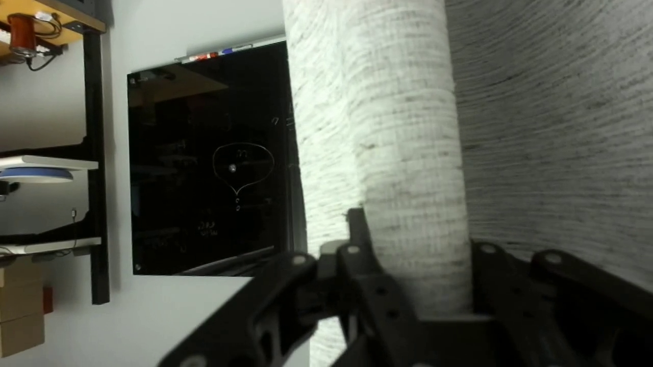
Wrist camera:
Relative to the camera, is point (451, 269) farther off than point (226, 325)? yes
Point (502, 305) — depth? 92 millimeters
How far off is point (443, 346) from whoever took this picture? 86 millimeters
What is the distance between the camera and point (404, 342)? 77 millimeters
How far from the camera would you say point (568, 347) is? 76 millimeters
What's the depth of point (609, 294) in this frame? 101 millimeters
